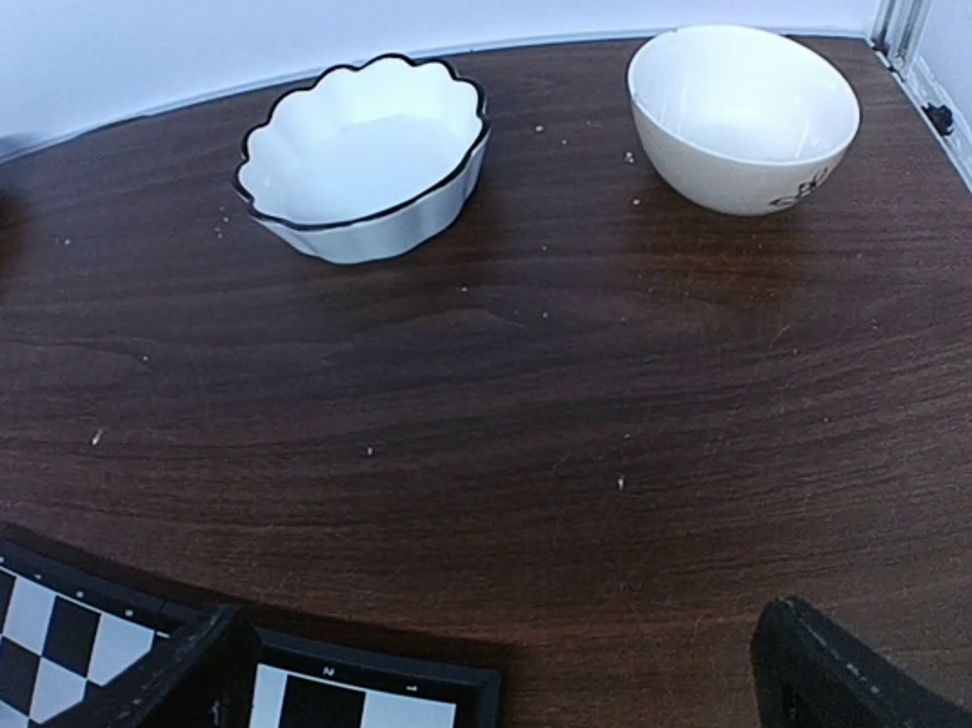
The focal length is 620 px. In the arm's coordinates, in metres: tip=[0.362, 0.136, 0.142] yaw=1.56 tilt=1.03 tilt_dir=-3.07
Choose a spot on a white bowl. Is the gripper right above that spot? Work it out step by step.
White bowl: pixel (747, 118)
Going straight down, the gripper lands at: (554, 673)
Gap right in the image ≈ 0.126 m
Gap up in the image ≈ 0.260 m
Image right, in the arm's axes = (cos(yaw), sin(yaw)) = (cos(1.56), sin(1.56)) = (0.011, 1.000)
Image up, in the arm's axes = (-sin(yaw), cos(yaw)) = (-1.000, 0.011)
Move = gap right × image right + gap up × image up = 0.126 × (0.011, 1.000) + 0.260 × (-1.000, 0.011) = (-0.259, 0.129) m
New position = tip + move = (0.362, 0.136) + (-0.259, 0.129) = (0.103, 0.265) m
Distance to move = √((-0.259)² + 0.129²) = 0.289 m
Lined up (within 0.02 m)? 0.289 ≥ 0.02, so no
